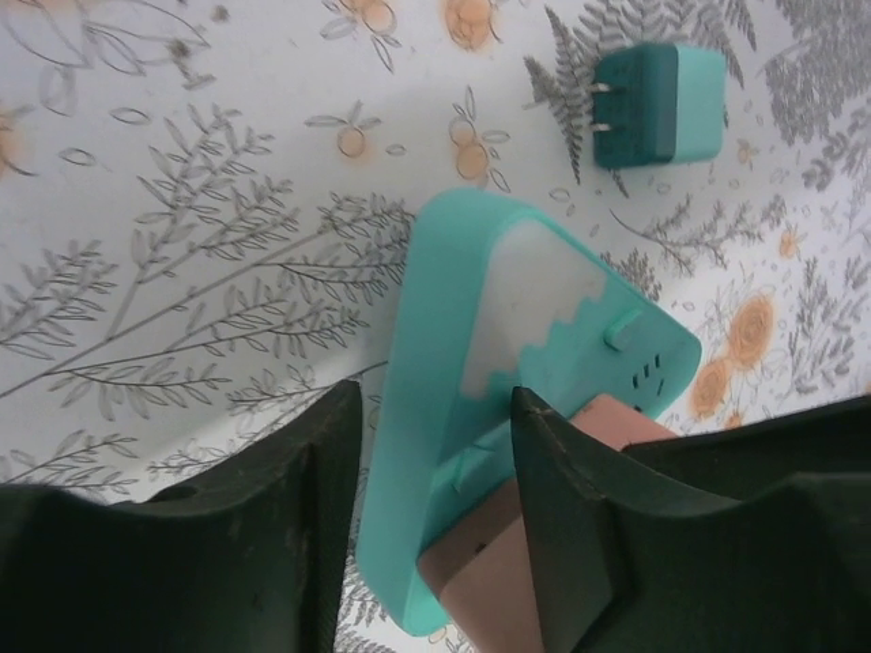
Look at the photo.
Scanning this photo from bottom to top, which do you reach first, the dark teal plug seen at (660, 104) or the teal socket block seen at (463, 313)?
the teal socket block
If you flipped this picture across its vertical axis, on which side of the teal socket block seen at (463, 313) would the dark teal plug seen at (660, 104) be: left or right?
left
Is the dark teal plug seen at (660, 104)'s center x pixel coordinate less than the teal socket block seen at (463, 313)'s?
no
